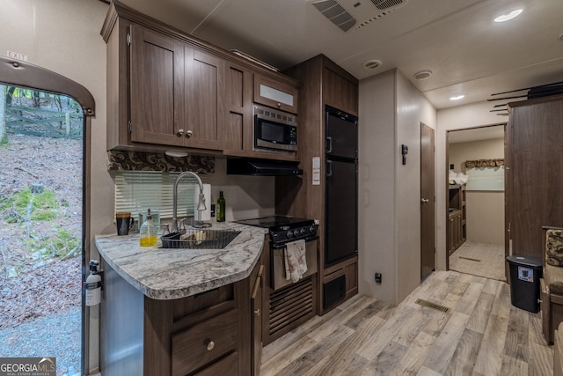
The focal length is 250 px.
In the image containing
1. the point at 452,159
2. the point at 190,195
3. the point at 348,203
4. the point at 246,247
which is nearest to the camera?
the point at 246,247

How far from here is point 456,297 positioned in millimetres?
2941

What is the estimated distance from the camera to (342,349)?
199 cm

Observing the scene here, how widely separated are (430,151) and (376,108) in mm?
1456

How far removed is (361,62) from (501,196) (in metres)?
5.07

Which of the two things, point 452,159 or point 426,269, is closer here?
point 426,269

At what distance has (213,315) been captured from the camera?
1.04 m

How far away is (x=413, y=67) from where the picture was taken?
2.68 metres

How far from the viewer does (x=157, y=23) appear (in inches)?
64.6

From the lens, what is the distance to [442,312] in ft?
8.50

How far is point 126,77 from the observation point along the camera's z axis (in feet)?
5.08

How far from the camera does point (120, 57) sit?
60.0 inches

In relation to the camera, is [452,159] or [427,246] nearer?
[427,246]

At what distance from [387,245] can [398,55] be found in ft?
6.48

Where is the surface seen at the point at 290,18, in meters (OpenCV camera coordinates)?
(0.07, -1.31, 1.91)

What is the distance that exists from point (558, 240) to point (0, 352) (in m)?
4.55

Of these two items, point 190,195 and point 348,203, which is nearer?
point 190,195

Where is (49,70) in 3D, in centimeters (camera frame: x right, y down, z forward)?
(-149, -76, 159)

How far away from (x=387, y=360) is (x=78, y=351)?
2229 mm

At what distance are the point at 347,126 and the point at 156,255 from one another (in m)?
2.34

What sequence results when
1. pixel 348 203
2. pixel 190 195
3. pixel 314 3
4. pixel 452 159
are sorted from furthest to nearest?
pixel 452 159 → pixel 348 203 → pixel 190 195 → pixel 314 3

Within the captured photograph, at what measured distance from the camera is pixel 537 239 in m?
2.85

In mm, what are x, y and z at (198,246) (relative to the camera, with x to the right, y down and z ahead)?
(-489, 342, 1458)
